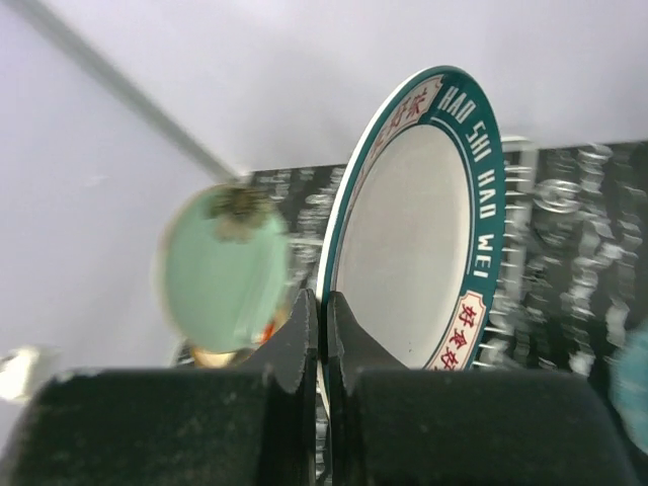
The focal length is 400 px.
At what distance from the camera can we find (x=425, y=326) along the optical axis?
226 millimetres

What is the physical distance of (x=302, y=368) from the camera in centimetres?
7.7

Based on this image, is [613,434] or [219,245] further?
[219,245]

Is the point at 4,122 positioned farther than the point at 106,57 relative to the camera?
No

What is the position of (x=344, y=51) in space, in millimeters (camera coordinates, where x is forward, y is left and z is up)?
(579, -25, 288)

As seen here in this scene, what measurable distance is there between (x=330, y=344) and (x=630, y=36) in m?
0.564

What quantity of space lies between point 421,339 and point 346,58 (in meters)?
0.497

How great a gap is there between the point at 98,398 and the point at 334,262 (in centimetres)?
10.3

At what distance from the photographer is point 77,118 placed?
2.367ft

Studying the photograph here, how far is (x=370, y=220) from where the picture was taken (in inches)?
7.11

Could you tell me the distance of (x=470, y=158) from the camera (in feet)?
0.742

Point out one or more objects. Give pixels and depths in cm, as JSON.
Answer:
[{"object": "teal-rimmed plate", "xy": [416, 234], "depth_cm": 21.0}]

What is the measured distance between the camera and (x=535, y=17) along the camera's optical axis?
18.10 inches

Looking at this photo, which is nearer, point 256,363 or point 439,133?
point 256,363

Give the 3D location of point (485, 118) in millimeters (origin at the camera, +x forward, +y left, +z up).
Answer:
(216, -86, 70)

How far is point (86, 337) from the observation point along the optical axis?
761 millimetres

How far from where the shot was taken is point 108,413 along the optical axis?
0.032 meters

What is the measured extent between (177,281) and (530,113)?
21.62 inches
